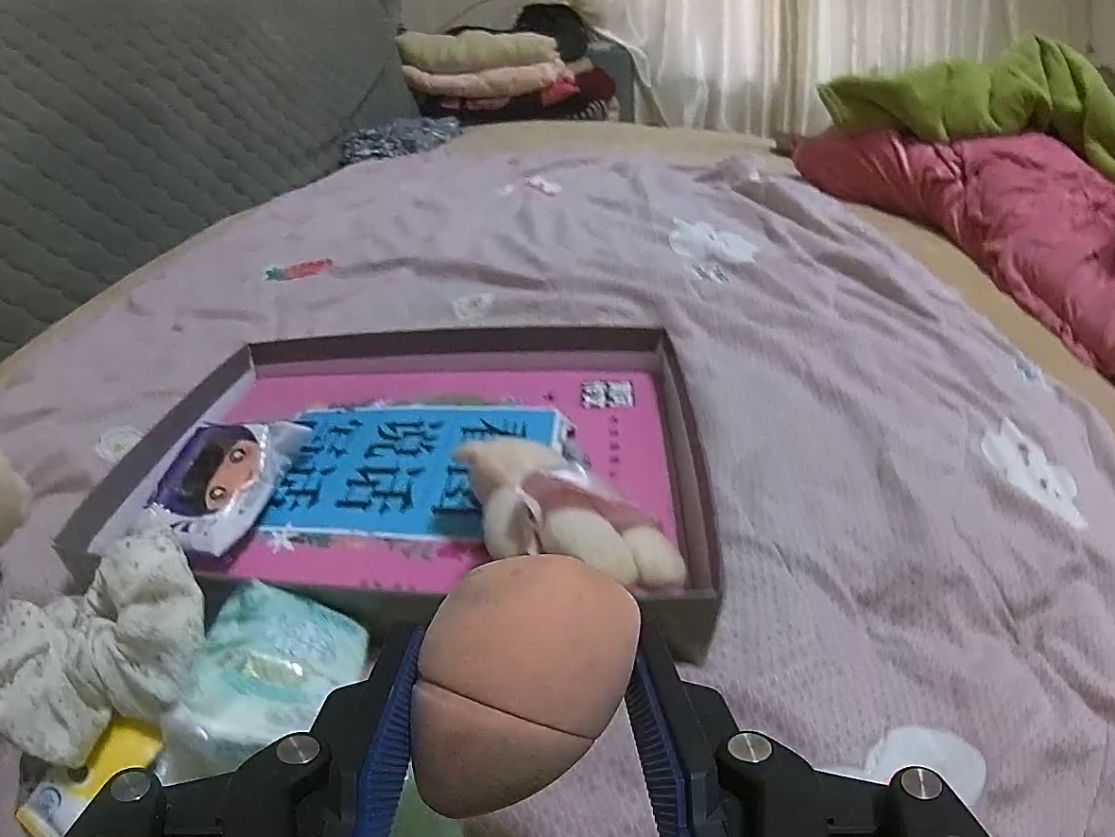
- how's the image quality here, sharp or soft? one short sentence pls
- The image is fairly soft and grainy, with fine detail smeared.
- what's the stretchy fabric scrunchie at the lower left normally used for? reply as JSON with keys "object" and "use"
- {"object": "scrunchie", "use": "tying up hair"}
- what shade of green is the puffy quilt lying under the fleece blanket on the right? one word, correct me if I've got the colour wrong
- Pink
- width of the peach-coloured sponge @ (x=526, y=675)? (Unit: cm)
- About 3.6 centimetres.
